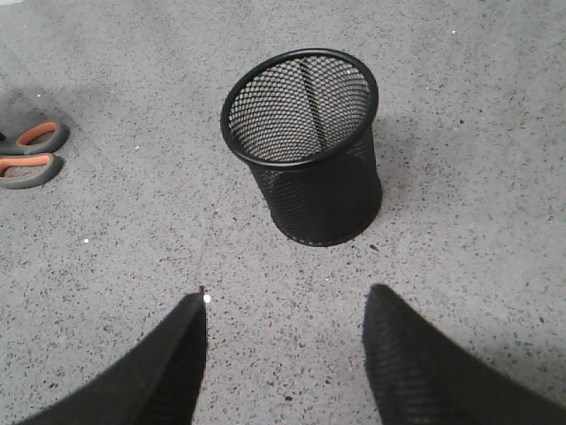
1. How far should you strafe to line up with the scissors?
Left: 0.259m.
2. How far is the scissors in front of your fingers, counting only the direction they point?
0.321m.
